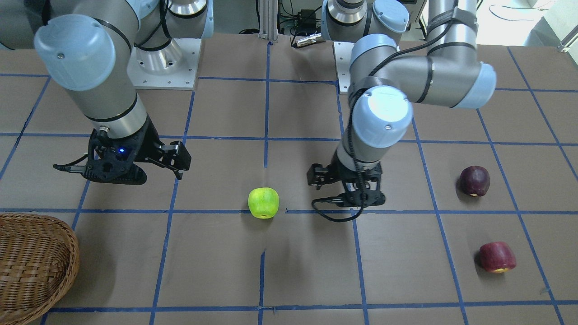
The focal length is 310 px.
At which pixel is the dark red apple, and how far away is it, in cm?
(476, 182), 85.9 cm
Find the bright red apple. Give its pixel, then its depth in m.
(495, 257), 0.755 m
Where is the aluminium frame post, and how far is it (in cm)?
(268, 9), 109.0 cm
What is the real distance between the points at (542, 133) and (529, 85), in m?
0.222
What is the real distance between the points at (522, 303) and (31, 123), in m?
1.438
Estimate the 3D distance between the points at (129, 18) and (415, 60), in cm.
80.3
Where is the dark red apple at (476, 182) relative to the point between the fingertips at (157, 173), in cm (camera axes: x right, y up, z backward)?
77.3, -3.0, -23.2
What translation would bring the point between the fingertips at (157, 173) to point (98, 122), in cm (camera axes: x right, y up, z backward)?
0.4, 7.5, 19.9
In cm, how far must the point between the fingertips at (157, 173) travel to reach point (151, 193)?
27.1
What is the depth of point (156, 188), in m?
0.870
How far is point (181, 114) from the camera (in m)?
1.000
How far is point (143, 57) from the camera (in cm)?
102.7
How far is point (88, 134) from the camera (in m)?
0.948
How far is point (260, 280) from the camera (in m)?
0.763
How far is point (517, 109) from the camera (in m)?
1.085
